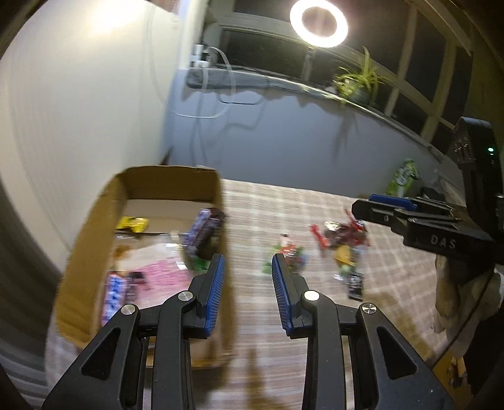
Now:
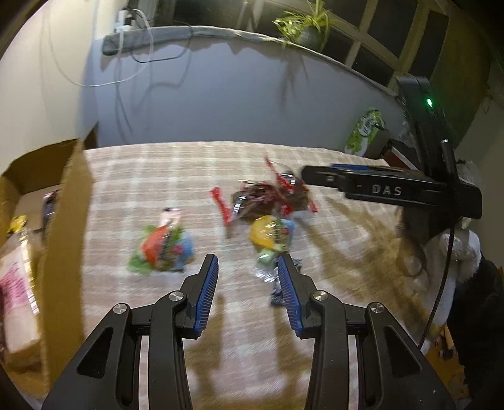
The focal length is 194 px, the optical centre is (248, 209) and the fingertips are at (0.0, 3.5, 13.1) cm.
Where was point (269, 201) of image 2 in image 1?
[348, 236]
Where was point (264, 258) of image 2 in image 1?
[344, 270]
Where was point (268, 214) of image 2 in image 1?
[345, 245]
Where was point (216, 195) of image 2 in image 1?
[314, 229]
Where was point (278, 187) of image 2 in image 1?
[353, 228]
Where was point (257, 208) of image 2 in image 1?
[340, 241]
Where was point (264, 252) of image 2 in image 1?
[344, 267]
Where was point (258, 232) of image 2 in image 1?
[341, 254]
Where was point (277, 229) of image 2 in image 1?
[351, 254]
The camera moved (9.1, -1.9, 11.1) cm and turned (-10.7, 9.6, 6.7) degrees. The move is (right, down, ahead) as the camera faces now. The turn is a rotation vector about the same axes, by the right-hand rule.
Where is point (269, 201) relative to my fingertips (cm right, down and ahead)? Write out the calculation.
In image 1: (348, 236)
Lens distortion: too large to triangulate
Depth ~ 20.0 cm
Right of the camera = (x - centre x) * depth / focal length = (269 - 248) * 20.0 / 194 = 2.2 cm
Down from the camera = (y - centre y) * depth / focal length = (201 - 209) * 20.0 / 194 = -0.8 cm
From the fingertips = (right, down, depth) - fingertips = (2.2, -0.8, 20.0) - (0.0, 3.5, 13.1) = (2.2, -4.3, 6.9) cm
Would the fingertips close on that exact spot? no
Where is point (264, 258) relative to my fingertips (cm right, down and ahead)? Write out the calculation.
In image 1: (344, 270)
Lens distortion: too large to triangulate
Depth ~ 17.5 cm
Right of the camera ~ 1.5 cm
Down from the camera ~ 4.6 cm
From the fingertips = (right, down, depth) - fingertips = (1.5, 4.6, 17.5) - (0.0, 3.5, 13.1) = (1.5, 1.1, 4.4) cm
Would the fingertips close on that exact spot? no
